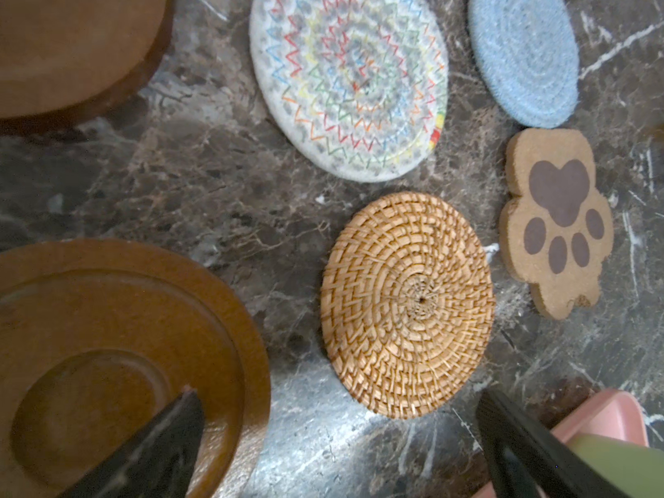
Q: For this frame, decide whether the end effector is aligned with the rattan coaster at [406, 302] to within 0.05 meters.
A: Yes.
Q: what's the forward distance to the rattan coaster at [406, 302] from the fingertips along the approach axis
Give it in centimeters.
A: 5.4 centimeters along the approach axis.
